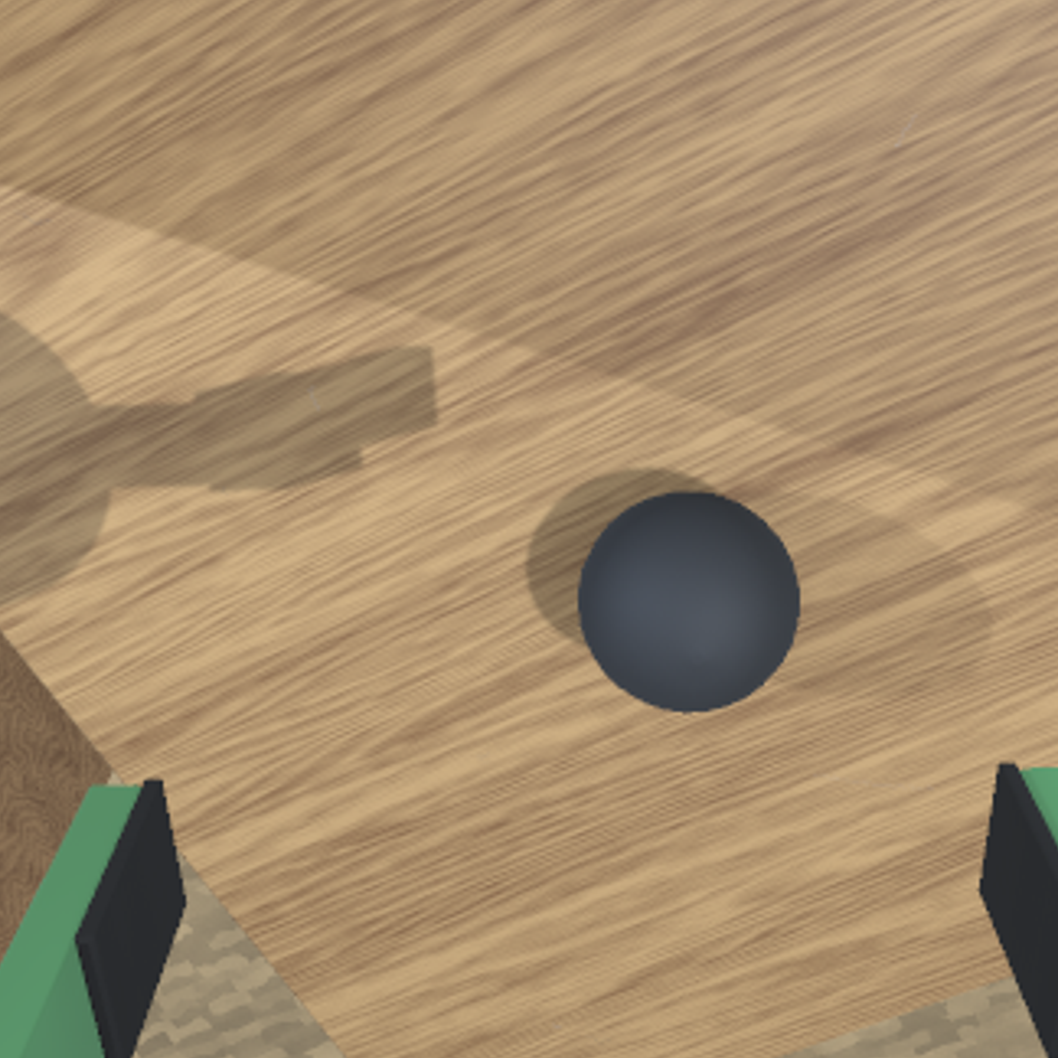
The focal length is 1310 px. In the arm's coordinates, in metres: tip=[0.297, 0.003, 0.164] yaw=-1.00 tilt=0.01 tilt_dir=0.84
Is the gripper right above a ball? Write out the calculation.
Ball: at (690, 602)
Where the gripper would land: (568, 308)
Gap right in the picture ≈ 0.027 m
Gap up in the picture ≈ -0.056 m
Picture right, in the arm's axes = (cos(yaw), sin(yaw)) = (cos(-1.00), sin(-1.00)) = (0.540, -0.841)
Picture up, in the arm's axes = (-sin(yaw), cos(yaw)) = (0.841, 0.540)
Move = gap right * picture right + gap up * picture up = 0.027 * (0.540, -0.841) + (-0.056) * (0.841, 0.540) = (-0.033, -0.053) m
Goal = tip + move = (0.297, 0.003) + (-0.033, -0.053) = (0.264, -0.050) m
Length of the move = sqrt((-0.033)^2 + (-0.053)^2) = 0.062 m
Lined up (within 0.02 m)? 0.062 >= 0.02, so no
